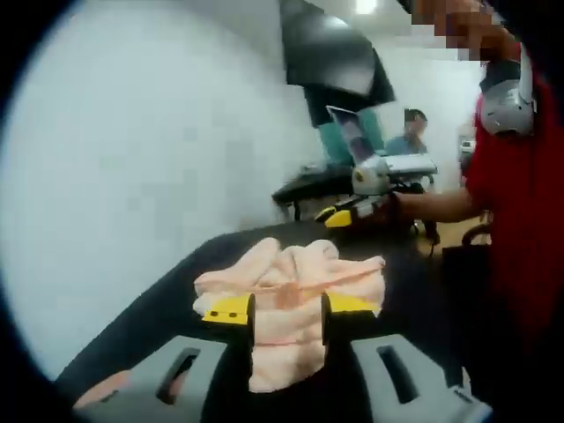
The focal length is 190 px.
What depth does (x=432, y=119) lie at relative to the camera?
139.6cm

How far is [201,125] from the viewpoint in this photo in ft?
2.386

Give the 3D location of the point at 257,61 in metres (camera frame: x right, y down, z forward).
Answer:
(-0.267, -1.395, 1.280)

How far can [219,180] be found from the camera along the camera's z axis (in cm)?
82.0

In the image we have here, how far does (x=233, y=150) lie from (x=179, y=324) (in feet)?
2.854

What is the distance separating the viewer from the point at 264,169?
1.195m

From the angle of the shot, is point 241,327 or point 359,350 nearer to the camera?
point 359,350

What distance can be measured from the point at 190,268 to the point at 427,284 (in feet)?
1.880

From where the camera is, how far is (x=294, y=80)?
410 mm

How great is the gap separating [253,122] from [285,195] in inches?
22.51

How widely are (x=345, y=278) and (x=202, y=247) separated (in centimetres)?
61.5

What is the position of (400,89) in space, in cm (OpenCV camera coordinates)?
(132.7, -144.3, 151.6)

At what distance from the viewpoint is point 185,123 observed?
64.0 centimetres

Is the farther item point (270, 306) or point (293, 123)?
point (293, 123)

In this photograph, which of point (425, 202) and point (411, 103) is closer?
point (425, 202)

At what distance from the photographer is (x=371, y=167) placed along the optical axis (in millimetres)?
365

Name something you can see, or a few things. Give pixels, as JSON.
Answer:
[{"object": "dark monitor", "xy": [330, 53]}]

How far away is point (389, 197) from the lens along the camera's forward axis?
0.366m
